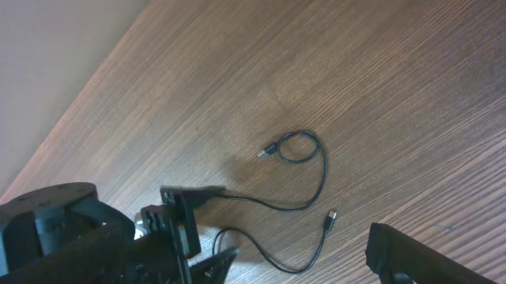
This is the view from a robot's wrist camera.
[INFO] the small plug at (271, 149) depth along approach from the gripper tips: 236mm.
[INFO] L/R of the small plug at (271, 149) w.r.t. gripper: Right.
